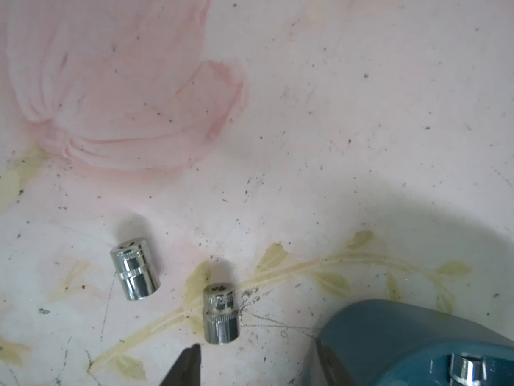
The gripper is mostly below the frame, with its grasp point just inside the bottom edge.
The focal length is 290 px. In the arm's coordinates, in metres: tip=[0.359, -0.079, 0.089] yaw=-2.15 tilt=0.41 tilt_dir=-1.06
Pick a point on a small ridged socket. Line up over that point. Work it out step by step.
Small ridged socket: pixel (222, 325)
Going straight down, the gripper lands at: (234, 288)
Error right in the image ≈ -0.008 m
Error up in the image ≈ -0.016 m
Image right, in the arm's axes = (cos(yaw), sin(yaw)) = (cos(-2.15), sin(-2.15)) = (-0.547, -0.837)
Image up, in the arm's axes = (-sin(yaw), cos(yaw)) = (0.837, -0.547)
Move = error right × image right + error up × image up = -0.008 × (-0.547, -0.837) + (-0.016) × (0.837, -0.547) = (-0.009, 0.015) m
New position = tip + move = (0.359, -0.079) + (-0.009, 0.015) = (0.350, -0.064) m
Distance to move = √((-0.009)² + 0.015²) = 0.017 m
Lined up to begin with (within 0.02 m)? 0.017 < 0.02, so yes
